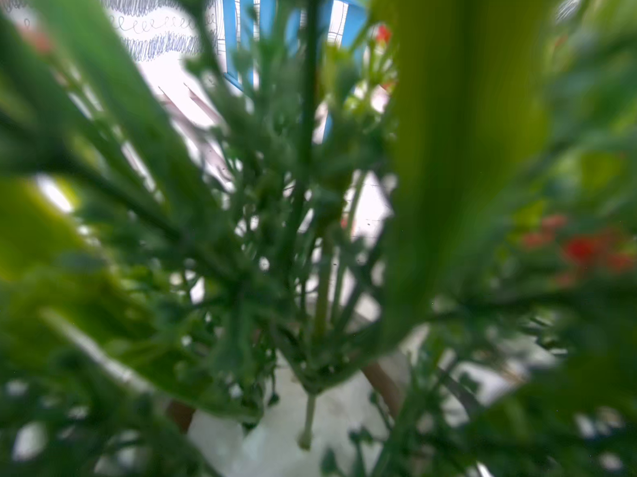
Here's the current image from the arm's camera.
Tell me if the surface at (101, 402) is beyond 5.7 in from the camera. No
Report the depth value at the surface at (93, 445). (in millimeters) It's about 65 mm away.
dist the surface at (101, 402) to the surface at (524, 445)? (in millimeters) Best guess: 111 mm.
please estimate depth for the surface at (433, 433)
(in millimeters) Looks like 101 mm.
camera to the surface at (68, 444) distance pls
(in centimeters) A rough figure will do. It's 6 cm away.
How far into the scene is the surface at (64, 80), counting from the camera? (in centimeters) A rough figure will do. The depth is 5 cm.
